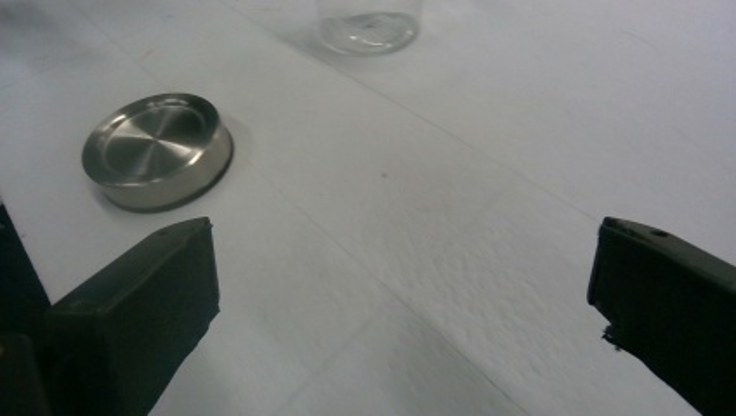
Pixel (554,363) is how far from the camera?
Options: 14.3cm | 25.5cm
14.3cm

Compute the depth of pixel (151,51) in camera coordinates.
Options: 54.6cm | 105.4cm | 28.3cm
28.3cm

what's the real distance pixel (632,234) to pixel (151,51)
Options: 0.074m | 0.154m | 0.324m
0.324m

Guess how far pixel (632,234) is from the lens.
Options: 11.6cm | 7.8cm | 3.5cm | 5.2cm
7.8cm

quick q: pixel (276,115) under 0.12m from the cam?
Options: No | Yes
No

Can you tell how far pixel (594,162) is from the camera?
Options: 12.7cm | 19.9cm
19.9cm

